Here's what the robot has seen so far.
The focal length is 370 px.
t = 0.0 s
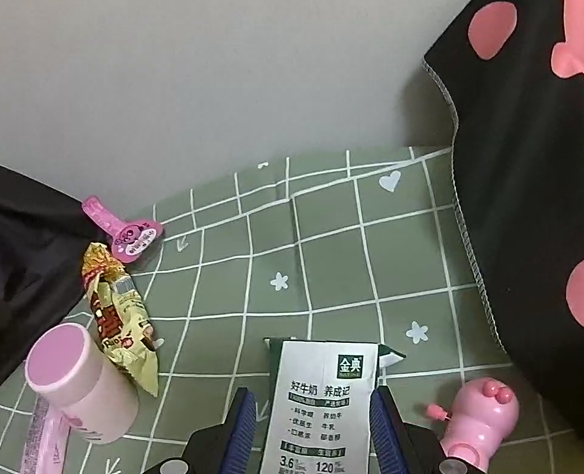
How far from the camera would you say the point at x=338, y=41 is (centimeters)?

24.7 cm

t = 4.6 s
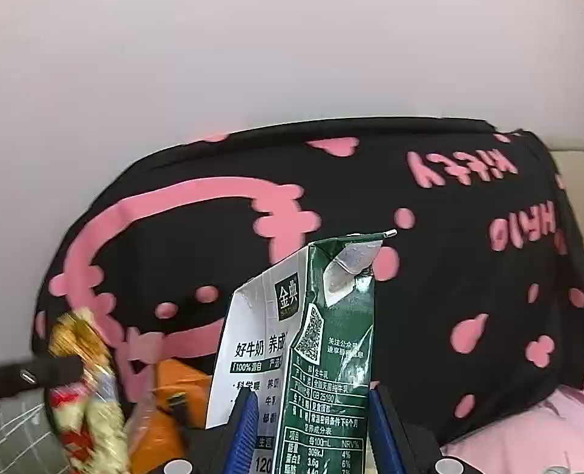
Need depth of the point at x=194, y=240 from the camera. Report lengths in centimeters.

38.1 cm

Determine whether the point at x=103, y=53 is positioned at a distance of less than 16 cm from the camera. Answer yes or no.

no

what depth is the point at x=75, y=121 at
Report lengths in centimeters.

38.2 cm

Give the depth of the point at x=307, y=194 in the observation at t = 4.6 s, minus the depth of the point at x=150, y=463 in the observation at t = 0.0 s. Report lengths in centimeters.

25.2 cm

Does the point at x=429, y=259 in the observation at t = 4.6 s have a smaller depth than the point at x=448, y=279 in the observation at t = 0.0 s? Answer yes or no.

no

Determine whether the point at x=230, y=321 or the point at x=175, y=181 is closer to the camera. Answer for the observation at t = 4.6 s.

the point at x=230, y=321

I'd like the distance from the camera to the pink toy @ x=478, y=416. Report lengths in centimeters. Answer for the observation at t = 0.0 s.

15.3 cm

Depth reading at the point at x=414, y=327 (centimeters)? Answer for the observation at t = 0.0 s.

21.8 cm

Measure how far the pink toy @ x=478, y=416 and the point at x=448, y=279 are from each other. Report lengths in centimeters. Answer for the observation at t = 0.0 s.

8.3 cm

